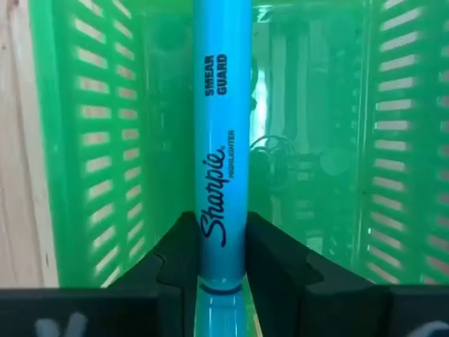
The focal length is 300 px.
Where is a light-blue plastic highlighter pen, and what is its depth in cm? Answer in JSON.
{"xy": [224, 149], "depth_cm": 8.9}
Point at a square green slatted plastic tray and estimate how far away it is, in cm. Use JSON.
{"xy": [124, 140], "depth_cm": 12.3}
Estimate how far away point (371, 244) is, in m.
0.126
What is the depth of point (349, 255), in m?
0.128
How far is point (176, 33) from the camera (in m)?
0.116
